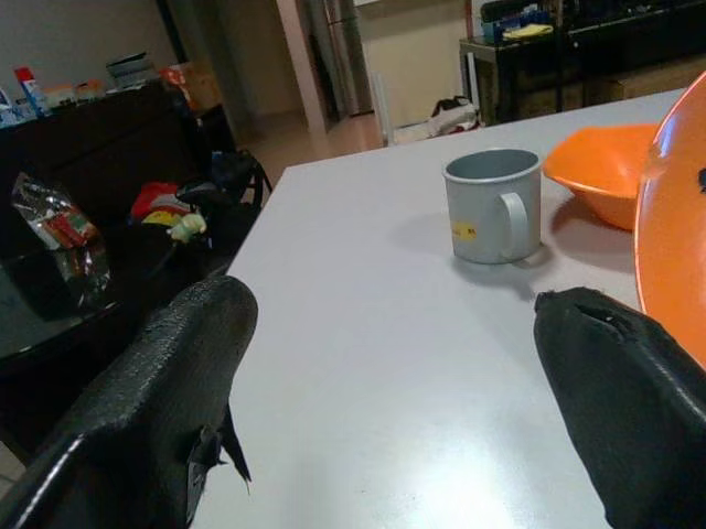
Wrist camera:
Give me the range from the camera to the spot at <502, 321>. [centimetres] 32cm.
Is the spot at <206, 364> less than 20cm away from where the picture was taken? Yes.
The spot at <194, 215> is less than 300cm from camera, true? Yes.
